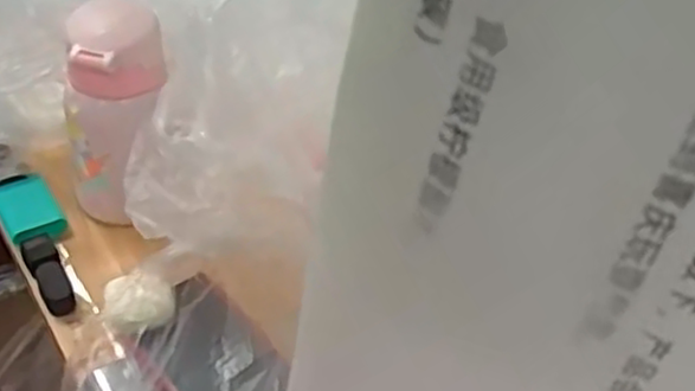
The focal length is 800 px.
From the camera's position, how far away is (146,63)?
1.800ft

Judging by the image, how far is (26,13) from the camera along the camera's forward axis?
0.603m

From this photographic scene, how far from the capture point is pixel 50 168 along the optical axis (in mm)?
698

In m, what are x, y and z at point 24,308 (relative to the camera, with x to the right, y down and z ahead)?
(-0.291, 0.101, 0.722)

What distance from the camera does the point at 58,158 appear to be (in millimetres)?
697

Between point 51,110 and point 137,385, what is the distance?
0.314 meters

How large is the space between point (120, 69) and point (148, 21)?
3.8 cm

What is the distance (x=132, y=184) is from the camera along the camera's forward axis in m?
0.515

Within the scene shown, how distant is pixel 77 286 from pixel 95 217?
5.9 cm

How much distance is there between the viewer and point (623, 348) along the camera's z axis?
0.257 feet

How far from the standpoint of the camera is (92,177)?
0.604 meters

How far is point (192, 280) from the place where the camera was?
56.6cm

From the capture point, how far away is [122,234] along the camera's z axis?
2.048ft

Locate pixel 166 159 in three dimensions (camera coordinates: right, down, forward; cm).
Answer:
(-11.7, -2.4, 51.3)

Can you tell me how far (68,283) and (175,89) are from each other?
17.1cm

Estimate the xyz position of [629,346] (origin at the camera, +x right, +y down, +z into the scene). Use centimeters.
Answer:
(2.7, 1.5, 7.8)
